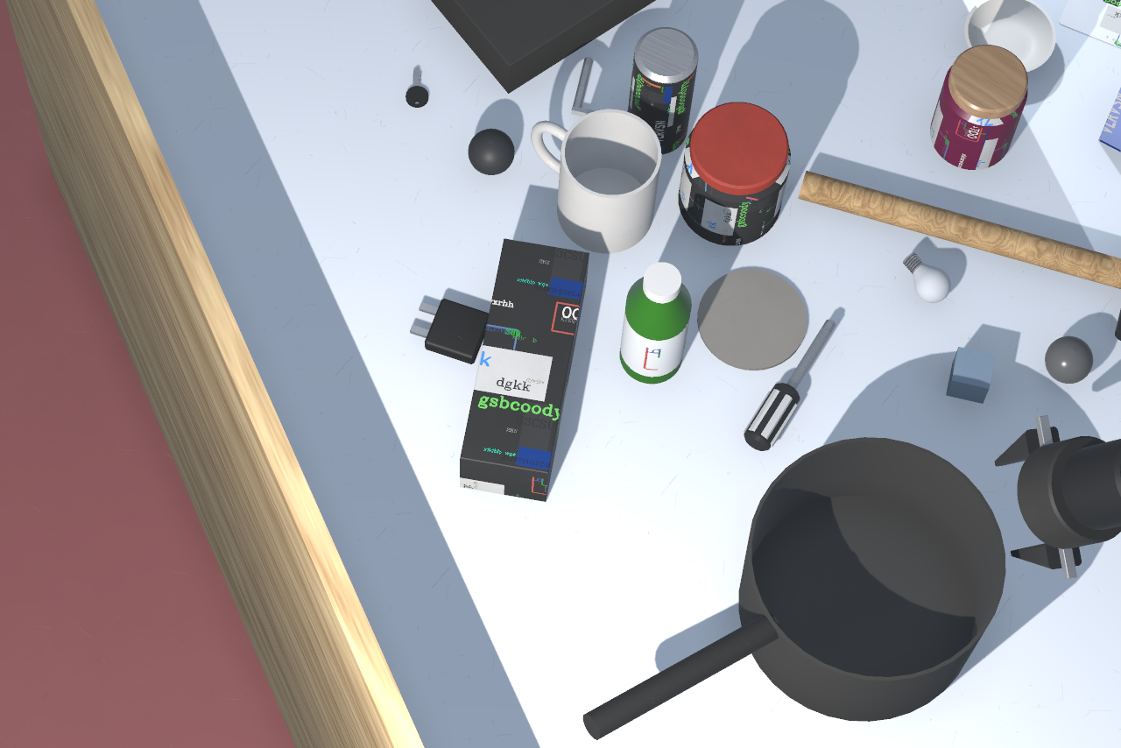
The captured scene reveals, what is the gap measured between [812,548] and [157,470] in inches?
43.02

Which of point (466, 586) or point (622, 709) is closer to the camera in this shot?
point (622, 709)

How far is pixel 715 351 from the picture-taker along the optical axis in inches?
97.34

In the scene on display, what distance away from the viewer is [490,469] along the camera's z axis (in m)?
2.372

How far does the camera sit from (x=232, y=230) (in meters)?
2.507

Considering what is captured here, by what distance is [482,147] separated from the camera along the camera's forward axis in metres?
2.504

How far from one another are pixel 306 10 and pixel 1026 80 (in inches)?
24.73

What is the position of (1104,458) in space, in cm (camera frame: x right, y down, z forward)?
(40.1, 6.2, 218.0)

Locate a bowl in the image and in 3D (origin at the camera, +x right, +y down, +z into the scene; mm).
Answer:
(1013, 29), at (399, -303, 2607)

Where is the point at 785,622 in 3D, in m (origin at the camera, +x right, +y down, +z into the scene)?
(0.180, 0.199, 2.379)

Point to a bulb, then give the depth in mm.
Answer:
[927,279], 2478 mm

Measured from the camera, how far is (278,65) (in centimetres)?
257.2

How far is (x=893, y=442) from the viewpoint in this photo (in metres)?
2.324

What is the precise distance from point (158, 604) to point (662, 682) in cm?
112.4

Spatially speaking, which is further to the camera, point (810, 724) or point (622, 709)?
point (810, 724)

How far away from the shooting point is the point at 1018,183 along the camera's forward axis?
255.0 centimetres

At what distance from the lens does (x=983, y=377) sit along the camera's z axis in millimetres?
2441

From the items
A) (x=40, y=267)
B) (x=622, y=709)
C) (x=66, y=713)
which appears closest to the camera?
(x=622, y=709)

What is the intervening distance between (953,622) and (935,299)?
0.281m
